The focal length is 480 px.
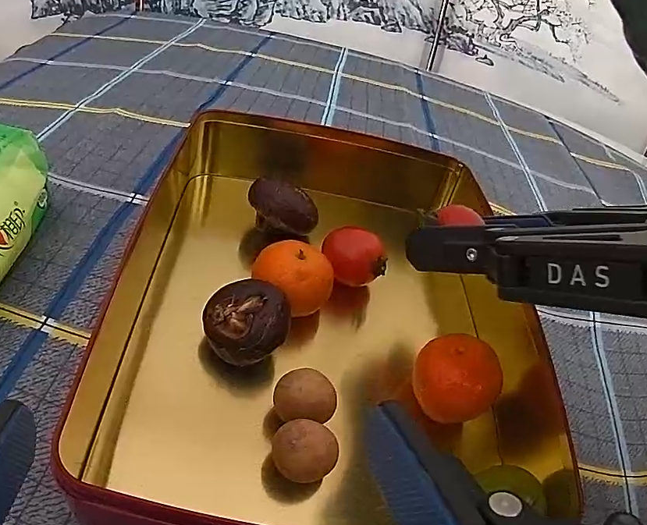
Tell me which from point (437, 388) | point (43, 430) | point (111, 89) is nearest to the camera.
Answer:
point (43, 430)

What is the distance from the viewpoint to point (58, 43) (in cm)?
47.8

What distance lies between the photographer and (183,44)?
521 millimetres

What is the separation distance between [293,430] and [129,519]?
0.07 metres

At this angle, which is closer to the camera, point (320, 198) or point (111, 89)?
point (320, 198)

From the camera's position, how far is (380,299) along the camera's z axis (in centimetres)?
25.6

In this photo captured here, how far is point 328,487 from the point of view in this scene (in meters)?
0.17

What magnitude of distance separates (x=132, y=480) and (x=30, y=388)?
2.36 inches

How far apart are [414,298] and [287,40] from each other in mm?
475

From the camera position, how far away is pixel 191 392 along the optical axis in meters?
0.19

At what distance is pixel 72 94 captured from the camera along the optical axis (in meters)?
0.37

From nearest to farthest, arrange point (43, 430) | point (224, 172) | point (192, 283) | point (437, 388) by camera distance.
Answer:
point (43, 430), point (437, 388), point (192, 283), point (224, 172)

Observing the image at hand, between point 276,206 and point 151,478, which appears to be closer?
point 151,478

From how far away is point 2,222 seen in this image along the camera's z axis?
0.613ft

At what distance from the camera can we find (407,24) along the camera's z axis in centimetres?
71.6

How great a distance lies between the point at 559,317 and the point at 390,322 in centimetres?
12.9

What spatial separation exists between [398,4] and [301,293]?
65.7cm

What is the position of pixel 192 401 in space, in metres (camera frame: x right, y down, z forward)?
(-0.052, 0.057, 0.184)

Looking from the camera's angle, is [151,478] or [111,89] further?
[111,89]

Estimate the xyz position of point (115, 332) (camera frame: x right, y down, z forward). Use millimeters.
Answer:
(-77, 26, 166)

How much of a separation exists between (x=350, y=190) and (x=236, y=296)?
0.14 metres

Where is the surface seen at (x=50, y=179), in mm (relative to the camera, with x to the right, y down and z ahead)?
(-173, -56, 270)

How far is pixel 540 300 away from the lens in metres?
0.13
